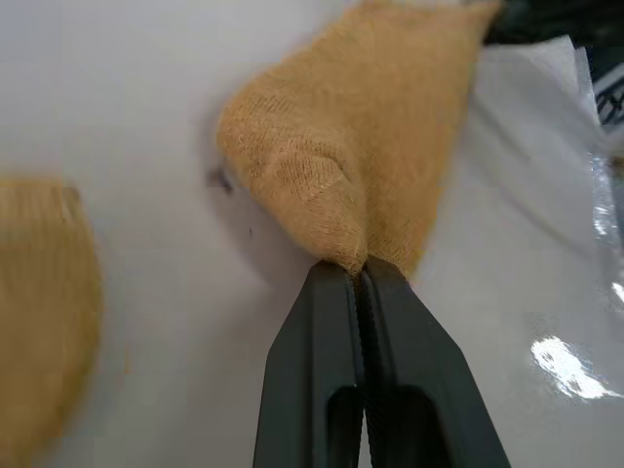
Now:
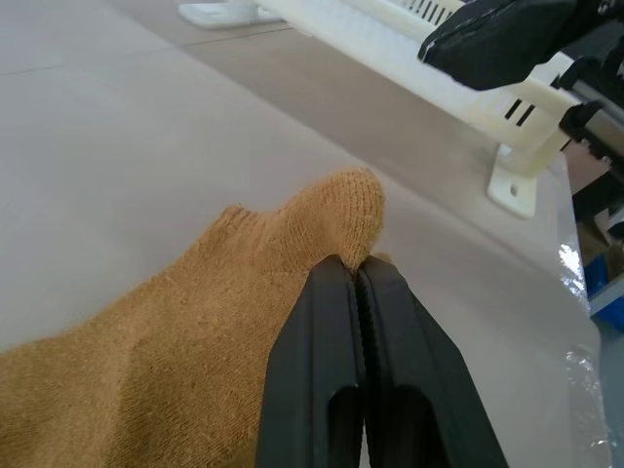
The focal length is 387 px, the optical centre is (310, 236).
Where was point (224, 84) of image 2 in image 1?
out of view
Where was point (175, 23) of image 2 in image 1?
out of view
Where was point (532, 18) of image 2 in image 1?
out of view
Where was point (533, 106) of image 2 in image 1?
out of view
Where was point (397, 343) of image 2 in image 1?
on the gripper
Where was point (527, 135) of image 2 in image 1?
out of view
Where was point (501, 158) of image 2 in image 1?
out of view
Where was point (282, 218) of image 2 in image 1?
moved
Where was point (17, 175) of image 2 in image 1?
out of view
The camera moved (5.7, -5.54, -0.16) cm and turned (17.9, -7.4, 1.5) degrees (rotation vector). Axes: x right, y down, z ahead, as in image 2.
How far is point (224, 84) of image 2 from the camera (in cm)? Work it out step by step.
In image 1: out of view, so can't triangulate
Depth by eye ≈ 31.0 cm
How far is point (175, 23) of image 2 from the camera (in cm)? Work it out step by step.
In image 1: out of view, so can't triangulate
Depth by eye ≈ 36.9 cm
